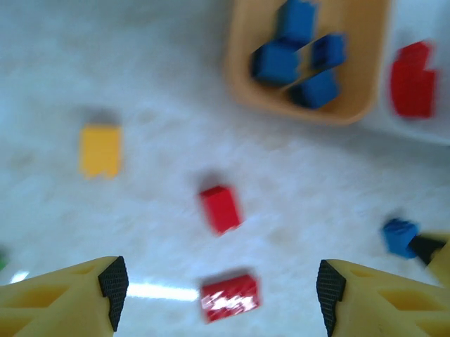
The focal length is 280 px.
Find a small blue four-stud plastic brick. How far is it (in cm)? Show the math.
Position in the image: (399, 232)
Edge pixels: (398, 255), (401, 220)
Span in pixels = sqrt((401 - 398)**2 + (255 - 220)**2) = 35 px
Real span ~ 4.7 cm
Distance from the camera = focal length * real span / span in pixels = 280 * 4.7 / 35 = 37.6 cm
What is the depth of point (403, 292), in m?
0.070
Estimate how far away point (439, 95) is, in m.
0.374
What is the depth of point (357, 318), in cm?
6.8
